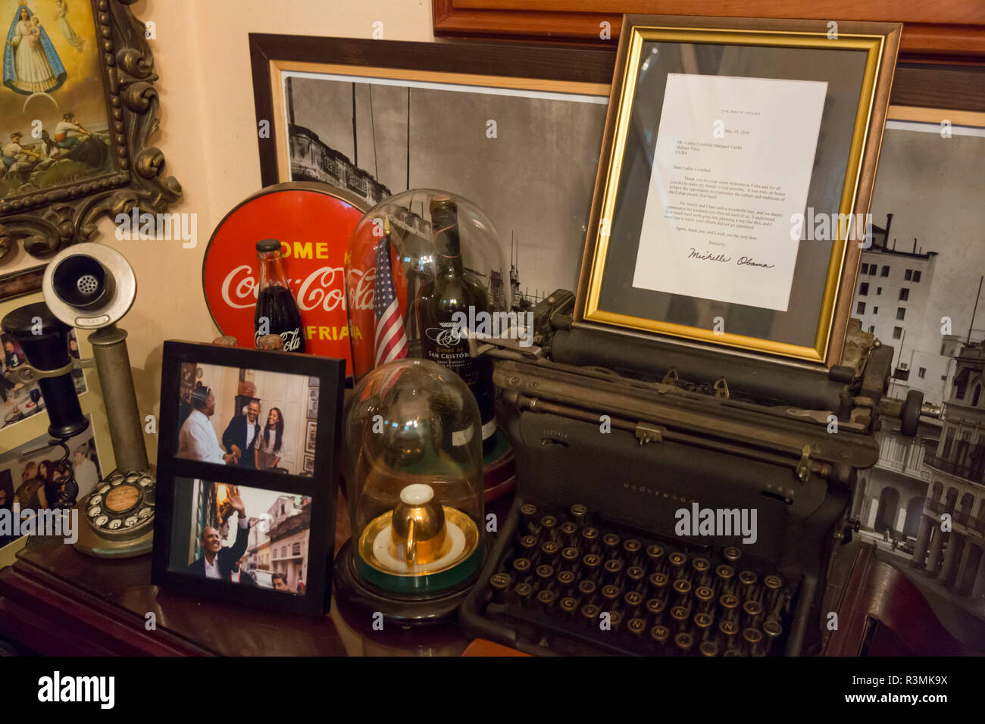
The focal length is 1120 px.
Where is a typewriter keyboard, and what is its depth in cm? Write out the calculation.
Location: (633, 592)
Endpoints: (496, 569), (789, 616)
Apparent size = √((789 − 496)² + (616 − 569)²) = 297 px
True size ≈ 25.7 cm
Distance = focal length × true size ÷ apparent size = 1120 × 25.7 ÷ 297 = 96.9 cm
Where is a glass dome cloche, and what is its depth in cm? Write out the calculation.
Location: (413, 491)
Endpoints: (409, 622), (414, 360)
Apparent size = √((414 − 409)² + (622 − 360)²) = 262 px
True size ≈ 25.4 cm
Distance = focal length × true size ÷ apparent size = 1120 × 25.4 ÷ 262 = 108.6 cm
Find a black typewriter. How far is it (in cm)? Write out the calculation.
Location: (673, 497)
Endpoints: (495, 540), (913, 429)
Apparent size = √((913 − 495)² + (540 − 429)²) = 432 px
True size ≈ 38.0 cm
Distance = focal length × true size ÷ apparent size = 1120 × 38.0 ÷ 432 = 98.5 cm
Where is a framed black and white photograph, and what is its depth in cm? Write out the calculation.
Location: (445, 134)
Endpoints: (253, 78), (593, 176)
Apparent size = √((593 − 253)² + (176 − 78)²) = 354 px
True size ≈ 39.9 cm
Distance = focal length × true size ÷ apparent size = 1120 × 39.9 ÷ 354 = 126.2 cm
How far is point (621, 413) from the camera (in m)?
0.987
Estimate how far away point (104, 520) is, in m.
1.112
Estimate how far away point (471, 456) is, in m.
1.110
